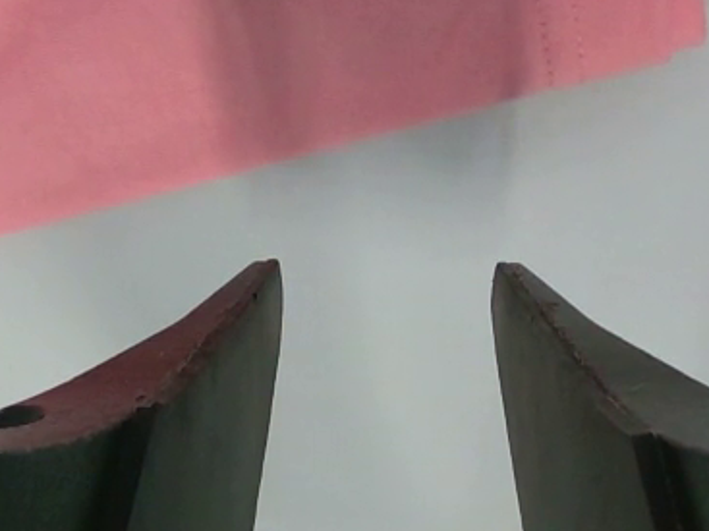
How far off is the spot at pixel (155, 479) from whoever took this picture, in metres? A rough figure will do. Approximately 0.08 metres.
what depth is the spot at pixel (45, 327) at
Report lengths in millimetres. It's 215 millimetres away.
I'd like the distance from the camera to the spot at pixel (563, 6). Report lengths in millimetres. Roughly 143 millimetres.
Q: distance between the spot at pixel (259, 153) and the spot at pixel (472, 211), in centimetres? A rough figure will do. About 5 centimetres apart.
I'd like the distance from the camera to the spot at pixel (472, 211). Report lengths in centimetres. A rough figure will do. 18 centimetres or so.
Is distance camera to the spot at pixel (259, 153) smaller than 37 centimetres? yep
